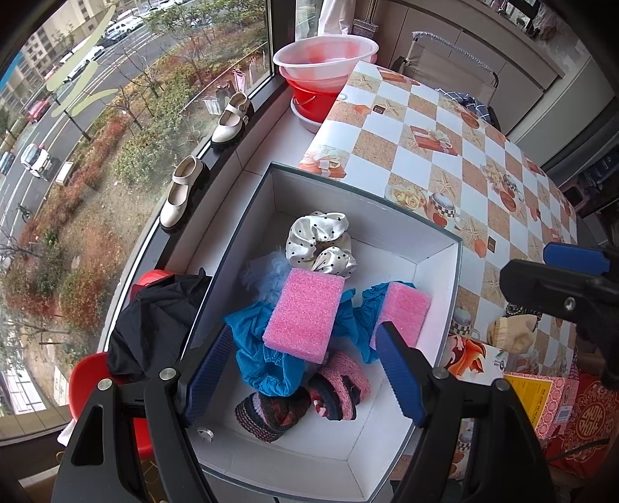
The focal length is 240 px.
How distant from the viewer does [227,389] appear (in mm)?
240

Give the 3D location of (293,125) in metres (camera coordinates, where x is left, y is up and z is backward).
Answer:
(0.048, 0.665, -1.000)

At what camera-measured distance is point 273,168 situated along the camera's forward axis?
206 mm

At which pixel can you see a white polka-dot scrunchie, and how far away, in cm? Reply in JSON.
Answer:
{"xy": [321, 244], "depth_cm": 24.0}

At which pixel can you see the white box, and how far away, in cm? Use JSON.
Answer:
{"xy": [437, 279], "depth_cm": 22.3}

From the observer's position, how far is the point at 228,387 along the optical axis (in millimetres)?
241

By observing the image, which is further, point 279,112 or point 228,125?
point 279,112

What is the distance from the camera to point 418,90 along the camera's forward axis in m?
0.372

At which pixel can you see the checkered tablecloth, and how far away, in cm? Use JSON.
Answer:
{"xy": [426, 128], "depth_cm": 35.0}

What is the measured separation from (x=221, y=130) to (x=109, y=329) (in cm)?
78.3

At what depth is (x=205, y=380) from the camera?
3.10 inches

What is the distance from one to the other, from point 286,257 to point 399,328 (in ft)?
0.428

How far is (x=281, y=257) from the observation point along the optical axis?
0.774ft

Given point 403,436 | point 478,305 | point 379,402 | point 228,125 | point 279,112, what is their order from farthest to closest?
point 279,112 → point 228,125 → point 478,305 → point 379,402 → point 403,436

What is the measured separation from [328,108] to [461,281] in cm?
80.6

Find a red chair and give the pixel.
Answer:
(93,383)

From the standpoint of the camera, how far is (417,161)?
0.331 metres

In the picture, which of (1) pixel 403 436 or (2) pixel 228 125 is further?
(2) pixel 228 125

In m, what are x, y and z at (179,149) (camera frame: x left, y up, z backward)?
(0.796, 0.738, -1.246)

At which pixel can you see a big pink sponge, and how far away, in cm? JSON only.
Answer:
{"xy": [306, 313], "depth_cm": 17.3}

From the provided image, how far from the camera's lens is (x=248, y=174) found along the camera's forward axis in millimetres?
925

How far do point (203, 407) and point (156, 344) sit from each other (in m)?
0.423
